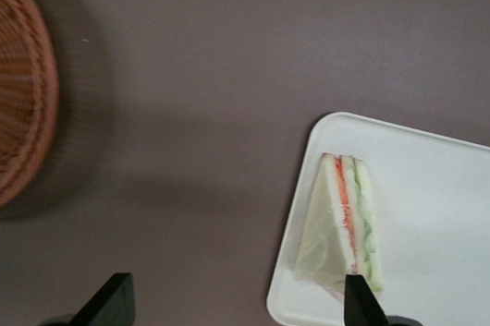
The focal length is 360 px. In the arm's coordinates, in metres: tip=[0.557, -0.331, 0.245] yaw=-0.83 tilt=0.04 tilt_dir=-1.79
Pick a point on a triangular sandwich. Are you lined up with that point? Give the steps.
Triangular sandwich: at (345, 229)
Going straight down, the gripper lands at: (251, 168)
Gap right in the image ≈ 0.090 m
Gap up in the image ≈ -0.047 m
Image right, in the arm's axes = (cos(yaw), sin(yaw)) = (cos(-0.83), sin(-0.83)) = (0.675, -0.738)
Image up, in the arm's axes = (-sin(yaw), cos(yaw)) = (0.738, 0.675)
Move = gap right · image right + gap up · image up = 0.090 · (0.675, -0.738) + (-0.047) · (0.738, 0.675) = (0.026, -0.098) m
Target = tip + move = (0.557, -0.331) + (0.026, -0.098) = (0.583, -0.429) m
Length of the move = √(0.026² + (-0.098)²) = 0.101 m
Lined up (within 0.02 m)? 0.101 ≥ 0.02, so no
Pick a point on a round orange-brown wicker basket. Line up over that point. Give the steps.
Round orange-brown wicker basket: at (6, 93)
Going straight down, the gripper lands at: (251, 168)
Gap right in the image ≈ -0.245 m
Gap up in the image ≈ 0.085 m
Image right, in the arm's axes = (cos(yaw), sin(yaw)) = (cos(-0.83), sin(-0.83)) = (0.675, -0.738)
Image up, in the arm's axes = (-sin(yaw), cos(yaw)) = (0.738, 0.675)
Move = gap right · image right + gap up · image up = -0.245 · (0.675, -0.738) + 0.085 · (0.738, 0.675) = (-0.103, 0.238) m
Target = tip + move = (0.557, -0.331) + (-0.103, 0.238) = (0.454, -0.093) m
Length of the move = √((-0.103)² + 0.238²) = 0.259 m
Lined up before moving (within 0.02 m)? 0.259 ≥ 0.02, so no
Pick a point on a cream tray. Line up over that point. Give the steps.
Cream tray: at (461, 233)
Going straight down, the gripper lands at: (251, 168)
Gap right in the image ≈ 0.247 m
Gap up in the image ≈ -0.082 m
Image right, in the arm's axes = (cos(yaw), sin(yaw)) = (cos(-0.83), sin(-0.83)) = (0.675, -0.738)
Image up, in the arm's axes = (-sin(yaw), cos(yaw)) = (0.738, 0.675)
Move = gap right · image right + gap up · image up = 0.247 · (0.675, -0.738) + (-0.082) · (0.738, 0.675) = (0.106, -0.238) m
Target = tip + move = (0.557, -0.331) + (0.106, -0.238) = (0.663, -0.569) m
Length of the move = √(0.106² + (-0.238)²) = 0.261 m
Lined up before moving (within 0.02 m)? 0.261 ≥ 0.02, so no
